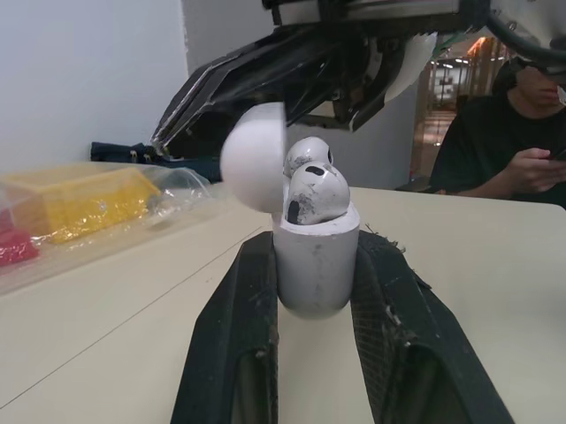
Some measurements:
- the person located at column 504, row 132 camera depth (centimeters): 91.9
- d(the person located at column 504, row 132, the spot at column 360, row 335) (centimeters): 103.7
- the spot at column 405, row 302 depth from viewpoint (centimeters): 6.4
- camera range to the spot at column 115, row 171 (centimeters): 49.6
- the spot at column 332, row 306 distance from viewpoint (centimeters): 8.1
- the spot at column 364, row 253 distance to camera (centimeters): 7.7
